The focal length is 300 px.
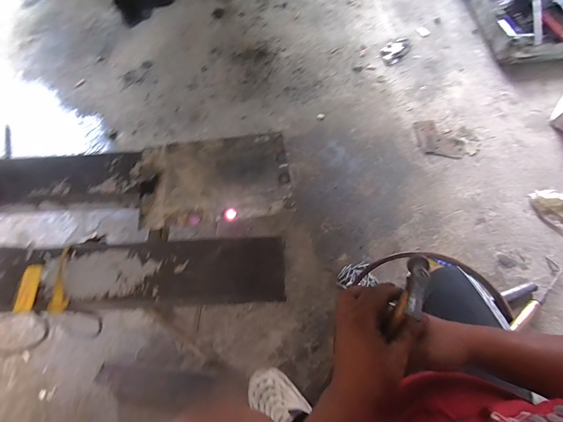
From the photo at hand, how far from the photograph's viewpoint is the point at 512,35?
1.164m

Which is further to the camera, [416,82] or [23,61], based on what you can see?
[23,61]

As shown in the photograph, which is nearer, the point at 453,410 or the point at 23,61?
the point at 453,410

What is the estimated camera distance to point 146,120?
114.9cm

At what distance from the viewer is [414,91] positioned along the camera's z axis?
1.144 m

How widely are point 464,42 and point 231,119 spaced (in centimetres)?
96.6

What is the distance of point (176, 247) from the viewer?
0.464 meters

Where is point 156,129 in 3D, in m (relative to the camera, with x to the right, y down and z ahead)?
(-0.481, -0.313, 1.146)

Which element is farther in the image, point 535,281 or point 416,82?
point 416,82

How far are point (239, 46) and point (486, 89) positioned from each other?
0.995 m

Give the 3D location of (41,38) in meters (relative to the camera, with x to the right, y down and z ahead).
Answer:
(-1.049, -0.757, 1.302)

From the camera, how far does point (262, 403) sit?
2.478 feet

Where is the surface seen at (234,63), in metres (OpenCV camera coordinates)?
(-0.185, -0.586, 1.177)

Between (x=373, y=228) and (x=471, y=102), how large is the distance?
63.5 cm

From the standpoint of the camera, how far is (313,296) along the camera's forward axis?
930mm

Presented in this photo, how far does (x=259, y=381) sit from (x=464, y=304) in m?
0.539

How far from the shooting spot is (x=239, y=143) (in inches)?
21.31

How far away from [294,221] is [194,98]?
2.131 ft

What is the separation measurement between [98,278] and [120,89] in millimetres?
1015

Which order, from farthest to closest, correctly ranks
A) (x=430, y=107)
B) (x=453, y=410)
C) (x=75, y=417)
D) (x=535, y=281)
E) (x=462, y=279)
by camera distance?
1. (x=430, y=107)
2. (x=535, y=281)
3. (x=75, y=417)
4. (x=462, y=279)
5. (x=453, y=410)

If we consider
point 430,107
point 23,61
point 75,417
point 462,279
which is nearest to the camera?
point 462,279

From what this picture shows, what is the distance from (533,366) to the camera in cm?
36.4

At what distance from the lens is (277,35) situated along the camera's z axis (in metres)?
1.257
